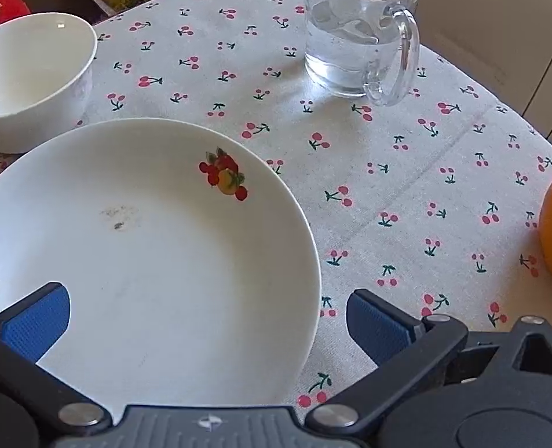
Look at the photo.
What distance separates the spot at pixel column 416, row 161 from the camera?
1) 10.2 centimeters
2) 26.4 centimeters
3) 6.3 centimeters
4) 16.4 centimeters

2

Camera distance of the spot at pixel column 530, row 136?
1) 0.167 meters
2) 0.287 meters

2

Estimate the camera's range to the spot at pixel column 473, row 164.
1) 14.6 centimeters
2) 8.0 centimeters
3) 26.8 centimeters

3

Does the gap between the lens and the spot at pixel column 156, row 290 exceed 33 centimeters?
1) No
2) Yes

1

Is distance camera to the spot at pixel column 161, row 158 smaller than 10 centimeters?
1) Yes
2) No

2

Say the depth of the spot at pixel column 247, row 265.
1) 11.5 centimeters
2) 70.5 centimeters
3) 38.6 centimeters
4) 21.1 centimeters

4

